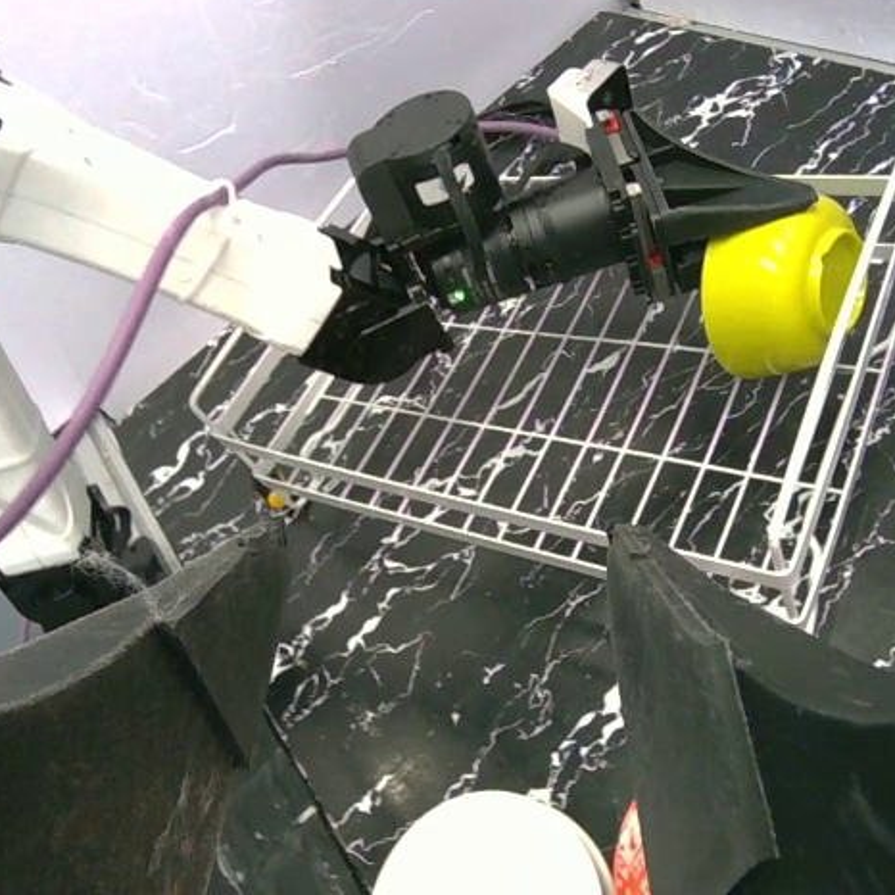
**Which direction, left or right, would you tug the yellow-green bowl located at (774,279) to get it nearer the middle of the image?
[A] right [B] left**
B

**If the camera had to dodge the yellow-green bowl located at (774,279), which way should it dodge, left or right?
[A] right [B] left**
B

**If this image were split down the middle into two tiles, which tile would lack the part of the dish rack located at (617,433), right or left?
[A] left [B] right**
A

